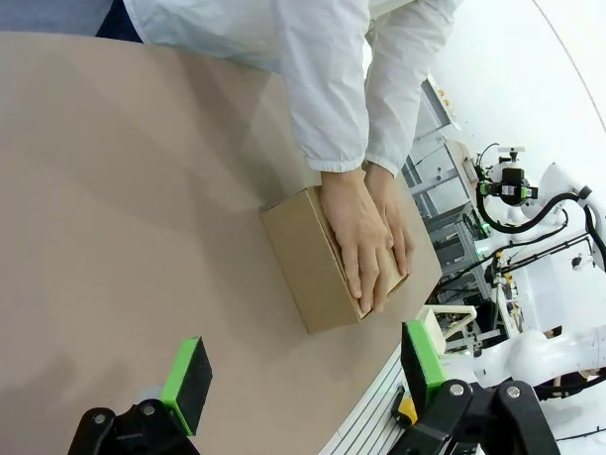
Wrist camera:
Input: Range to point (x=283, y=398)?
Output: 39.7 cm
